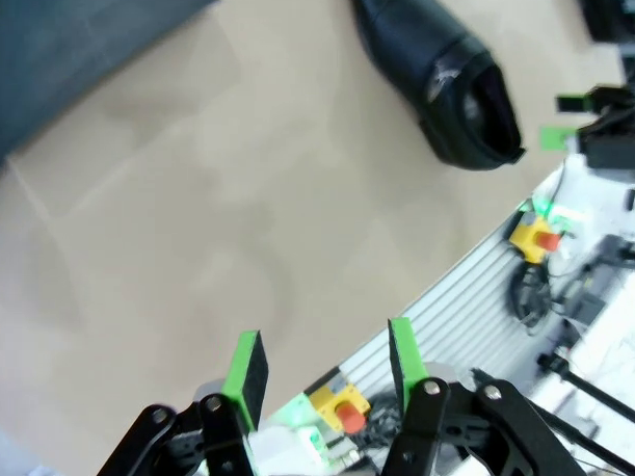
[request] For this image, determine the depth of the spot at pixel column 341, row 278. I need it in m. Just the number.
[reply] 0.413
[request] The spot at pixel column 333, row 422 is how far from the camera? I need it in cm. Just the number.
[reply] 56.1
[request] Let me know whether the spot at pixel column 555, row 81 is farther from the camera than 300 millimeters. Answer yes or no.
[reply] yes
